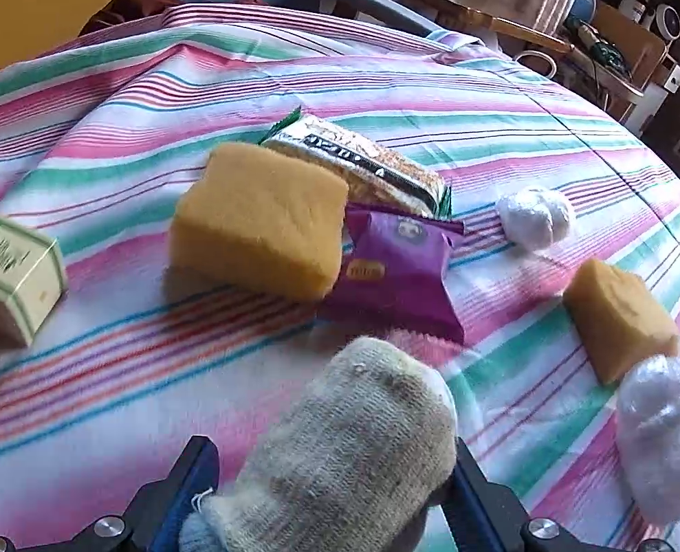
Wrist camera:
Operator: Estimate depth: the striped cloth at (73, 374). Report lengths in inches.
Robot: approximately 4.9 inches
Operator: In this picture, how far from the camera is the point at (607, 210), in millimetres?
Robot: approximately 320 millimetres
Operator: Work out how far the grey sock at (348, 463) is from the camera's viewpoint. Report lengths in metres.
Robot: approximately 0.084 metres
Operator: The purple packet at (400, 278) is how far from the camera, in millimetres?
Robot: approximately 159 millimetres
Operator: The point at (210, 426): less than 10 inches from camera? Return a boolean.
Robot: true
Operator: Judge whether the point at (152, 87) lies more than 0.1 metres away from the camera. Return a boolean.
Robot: true
